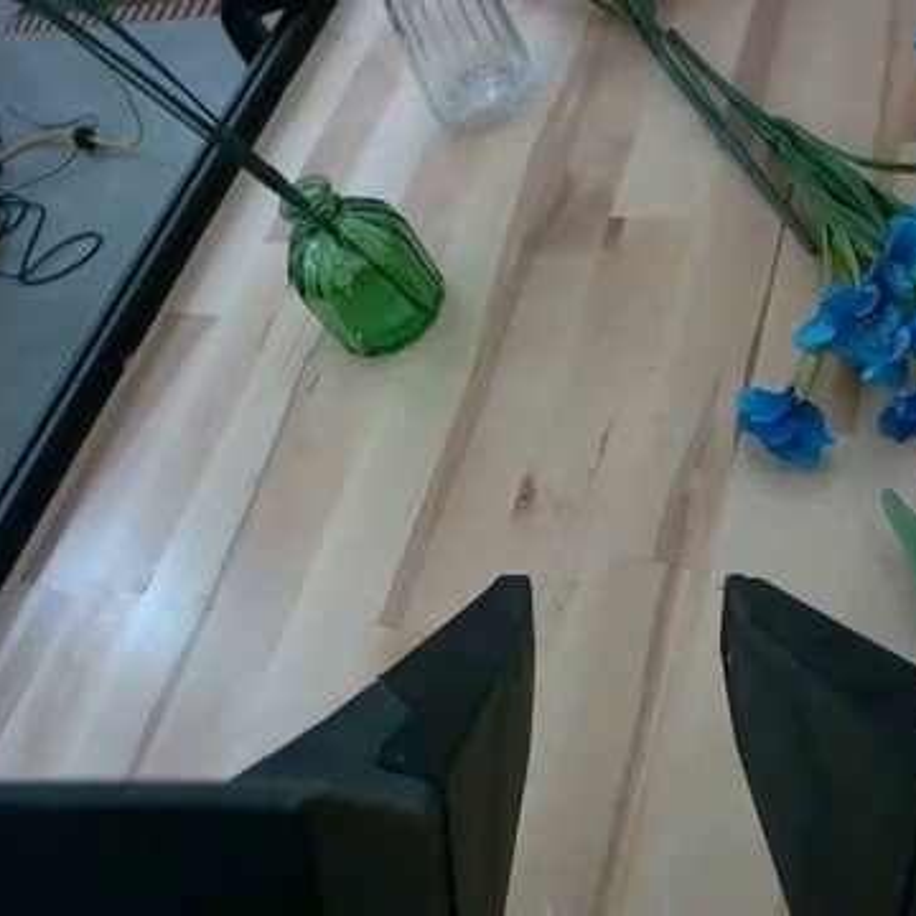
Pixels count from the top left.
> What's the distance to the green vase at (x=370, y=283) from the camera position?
38.8 cm.
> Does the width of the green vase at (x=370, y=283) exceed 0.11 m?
No.
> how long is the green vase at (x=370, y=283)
8.8 cm.
